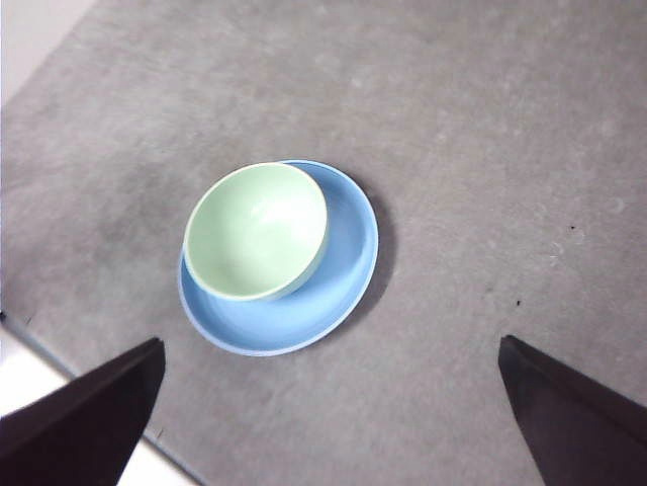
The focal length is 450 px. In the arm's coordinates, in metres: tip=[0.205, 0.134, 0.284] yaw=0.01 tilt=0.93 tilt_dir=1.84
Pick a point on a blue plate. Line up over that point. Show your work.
Blue plate: pixel (257, 328)
Spot straight below the gripper: (443, 449)
Offset right in the image: about -0.152 m
Offset up in the image: about 0.101 m
Image right, in the arm's axes = (cos(yaw), sin(yaw)) = (cos(0.01), sin(0.01)) = (1.000, 0.010)
Image up, in the arm's axes = (-sin(yaw), cos(yaw)) = (-0.010, 1.000)
Move = offset right * image right + offset up * image up = -0.152 * (1.000, 0.010) + 0.101 * (-0.010, 1.000) = (-0.153, 0.099) m
Goal = tip + move = (0.205, 0.134) + (-0.153, 0.099) = (0.052, 0.233) m
Length of the move = sqrt((-0.153)^2 + 0.099^2) = 0.182 m
Lined up before the move (within 0.02 m)? 0.182 >= 0.02, so no
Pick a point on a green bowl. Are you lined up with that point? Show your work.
Green bowl: pixel (255, 235)
Spot straight below the gripper: (443, 449)
Offset right in the image: about -0.156 m
Offset up in the image: about 0.192 m
Image right, in the arm's axes = (cos(yaw), sin(yaw)) = (cos(0.01), sin(0.01)) = (1.000, 0.010)
Image up, in the arm's axes = (-sin(yaw), cos(yaw)) = (-0.010, 1.000)
Move = offset right * image right + offset up * image up = -0.156 * (1.000, 0.010) + 0.192 * (-0.010, 1.000) = (-0.158, 0.190) m
Goal = tip + move = (0.205, 0.134) + (-0.158, 0.190) = (0.047, 0.324) m
Length of the move = sqrt((-0.158)^2 + 0.190^2) = 0.247 m
Lined up (within 0.02 m)? 0.247 >= 0.02, so no
